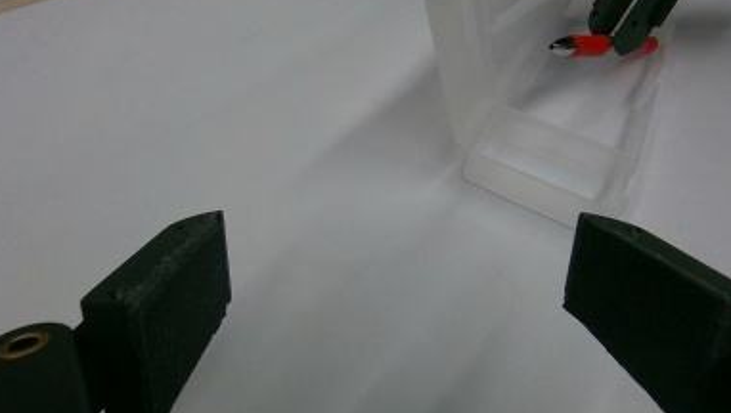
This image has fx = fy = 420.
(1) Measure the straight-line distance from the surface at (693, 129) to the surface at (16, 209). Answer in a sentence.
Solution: The segment joining the surface at (693, 129) and the surface at (16, 209) has a length of 0.368 m.
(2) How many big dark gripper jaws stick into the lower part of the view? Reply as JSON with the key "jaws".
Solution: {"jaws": 2}
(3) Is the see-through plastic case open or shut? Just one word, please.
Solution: Open
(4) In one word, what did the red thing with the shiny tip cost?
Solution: Unknown
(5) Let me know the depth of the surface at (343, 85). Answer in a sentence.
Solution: Seen from the camera, the surface at (343, 85) lies at a depth of 0.262 m.
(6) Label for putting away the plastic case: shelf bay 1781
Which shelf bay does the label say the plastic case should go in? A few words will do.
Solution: Shelf bay 1781
